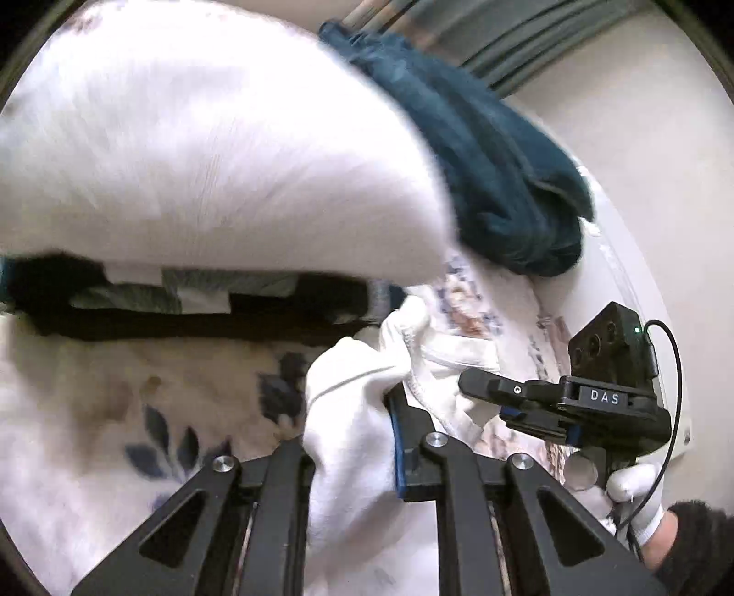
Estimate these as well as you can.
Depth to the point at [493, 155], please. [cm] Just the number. 40.9
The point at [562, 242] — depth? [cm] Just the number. 57.5
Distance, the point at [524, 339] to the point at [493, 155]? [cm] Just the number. 34.9
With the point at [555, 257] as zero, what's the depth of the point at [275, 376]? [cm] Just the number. -51.4
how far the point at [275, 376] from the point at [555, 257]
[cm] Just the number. 80.8
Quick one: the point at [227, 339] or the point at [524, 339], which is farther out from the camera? point at [524, 339]
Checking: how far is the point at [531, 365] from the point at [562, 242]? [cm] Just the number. 36.6
